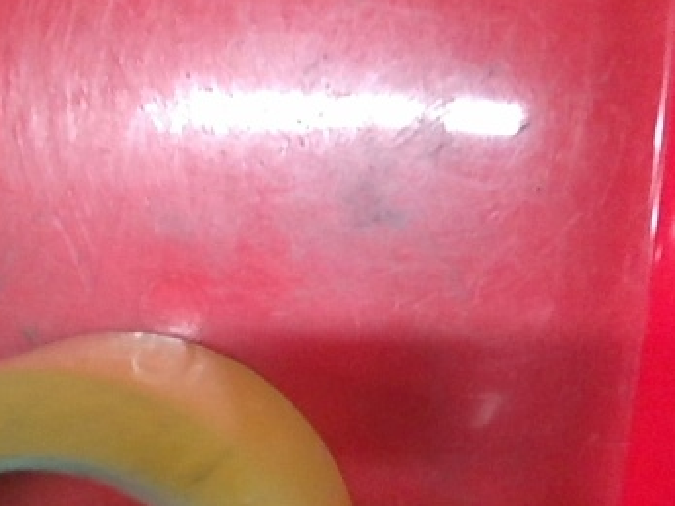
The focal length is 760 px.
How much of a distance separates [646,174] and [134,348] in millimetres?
116

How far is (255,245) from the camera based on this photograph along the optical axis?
0.553ft

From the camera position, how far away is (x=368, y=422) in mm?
168

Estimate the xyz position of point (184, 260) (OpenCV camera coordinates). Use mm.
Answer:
(-34, 2, 169)

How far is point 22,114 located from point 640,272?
0.140m

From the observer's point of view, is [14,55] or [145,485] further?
[14,55]

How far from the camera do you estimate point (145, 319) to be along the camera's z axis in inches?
6.66

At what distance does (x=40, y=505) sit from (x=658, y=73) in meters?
0.169

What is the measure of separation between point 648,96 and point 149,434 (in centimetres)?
12.6

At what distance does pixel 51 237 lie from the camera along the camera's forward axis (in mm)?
169

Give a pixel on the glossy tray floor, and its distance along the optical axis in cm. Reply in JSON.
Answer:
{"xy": [319, 108], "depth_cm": 16.8}

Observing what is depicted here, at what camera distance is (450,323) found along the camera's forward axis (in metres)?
0.168

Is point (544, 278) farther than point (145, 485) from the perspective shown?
Yes

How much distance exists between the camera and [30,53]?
16.9cm

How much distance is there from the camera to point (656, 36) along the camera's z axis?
16.6cm

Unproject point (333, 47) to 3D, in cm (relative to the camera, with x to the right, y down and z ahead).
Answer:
(-0.1, -4.4, 16.8)

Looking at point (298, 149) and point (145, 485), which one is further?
point (298, 149)

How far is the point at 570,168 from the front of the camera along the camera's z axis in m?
0.167
